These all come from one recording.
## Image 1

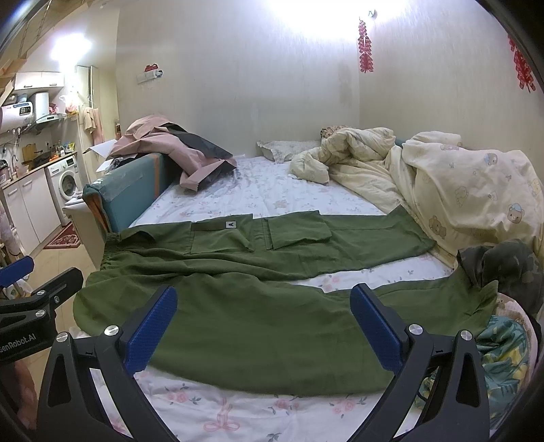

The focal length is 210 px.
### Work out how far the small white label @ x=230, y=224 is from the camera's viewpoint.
It's about 61.3 cm away.

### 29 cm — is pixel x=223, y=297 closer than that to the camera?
No.

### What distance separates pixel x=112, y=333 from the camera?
Around 6.3 cm.

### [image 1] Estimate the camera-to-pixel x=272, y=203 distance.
76.7 cm.

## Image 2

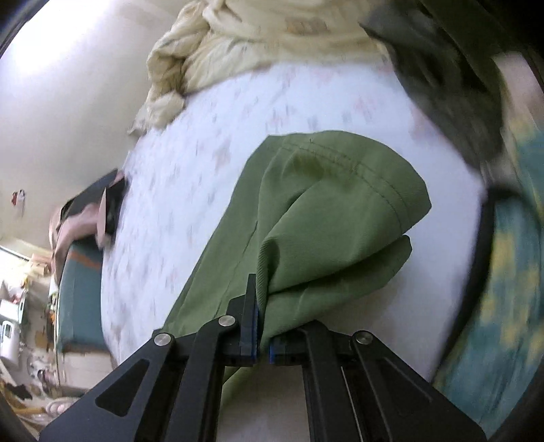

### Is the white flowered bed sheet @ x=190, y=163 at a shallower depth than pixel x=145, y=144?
Yes.

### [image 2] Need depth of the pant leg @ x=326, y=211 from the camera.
Depth: 8.5 cm.

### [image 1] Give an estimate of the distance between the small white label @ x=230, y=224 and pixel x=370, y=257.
Straight line: 39.7 cm.

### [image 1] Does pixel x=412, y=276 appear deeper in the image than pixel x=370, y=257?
No.

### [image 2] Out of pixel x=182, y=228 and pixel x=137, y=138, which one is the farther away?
Pixel x=137, y=138.

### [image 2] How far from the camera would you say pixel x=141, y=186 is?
About 64.2 cm.

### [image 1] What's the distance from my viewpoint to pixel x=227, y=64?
Roughly 124.0 cm from the viewpoint.

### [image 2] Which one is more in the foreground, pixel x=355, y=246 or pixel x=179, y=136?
Pixel x=355, y=246 is closer to the camera.

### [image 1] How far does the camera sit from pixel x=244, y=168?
Looks like 125.3 cm.

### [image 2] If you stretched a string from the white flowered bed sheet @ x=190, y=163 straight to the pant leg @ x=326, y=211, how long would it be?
~38.9 cm

